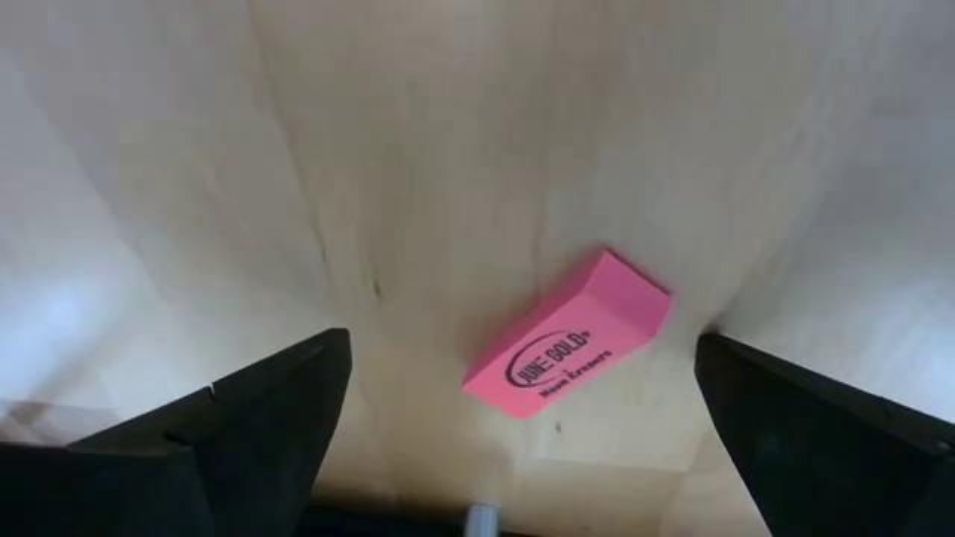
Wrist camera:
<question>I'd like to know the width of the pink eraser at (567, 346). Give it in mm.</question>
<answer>roughly 21 mm</answer>
